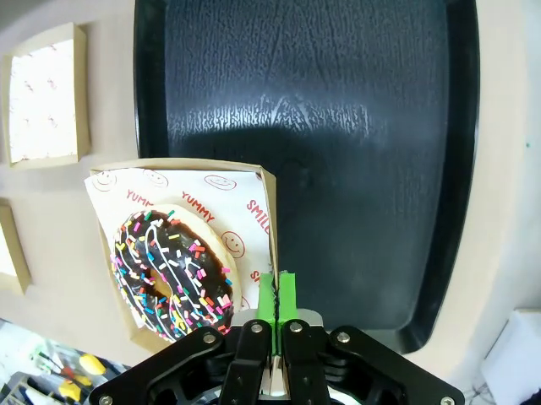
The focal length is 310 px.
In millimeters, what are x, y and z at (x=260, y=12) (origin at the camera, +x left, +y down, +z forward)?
(9, -165, 219)

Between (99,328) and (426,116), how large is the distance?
0.485 meters

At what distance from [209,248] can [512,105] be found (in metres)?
0.299

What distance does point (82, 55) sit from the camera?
24.3cm

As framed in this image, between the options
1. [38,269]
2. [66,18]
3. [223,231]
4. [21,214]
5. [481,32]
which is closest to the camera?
[223,231]

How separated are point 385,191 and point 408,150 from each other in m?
0.041

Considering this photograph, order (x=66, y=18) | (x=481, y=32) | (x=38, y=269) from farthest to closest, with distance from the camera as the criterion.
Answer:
(x=38, y=269) → (x=66, y=18) → (x=481, y=32)

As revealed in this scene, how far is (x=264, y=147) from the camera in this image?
25.8cm

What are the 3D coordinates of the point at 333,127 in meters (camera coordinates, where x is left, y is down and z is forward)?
(-0.052, -0.068, 0.246)

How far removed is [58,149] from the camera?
288mm

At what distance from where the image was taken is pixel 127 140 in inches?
10.84

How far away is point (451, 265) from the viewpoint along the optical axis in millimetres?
248

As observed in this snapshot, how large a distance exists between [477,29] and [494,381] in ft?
6.265

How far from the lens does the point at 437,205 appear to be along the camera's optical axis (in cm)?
25.6

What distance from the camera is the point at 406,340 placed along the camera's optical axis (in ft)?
0.983

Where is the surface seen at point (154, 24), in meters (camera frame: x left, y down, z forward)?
(0.103, -0.162, 0.221)

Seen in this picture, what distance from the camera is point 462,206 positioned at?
0.231m

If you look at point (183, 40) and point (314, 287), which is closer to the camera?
point (183, 40)

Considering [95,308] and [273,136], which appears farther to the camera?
[95,308]

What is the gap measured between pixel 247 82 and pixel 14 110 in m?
0.308

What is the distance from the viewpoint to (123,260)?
0.613 ft

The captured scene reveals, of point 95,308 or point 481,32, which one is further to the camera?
point 95,308

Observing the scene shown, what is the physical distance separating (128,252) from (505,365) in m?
1.910
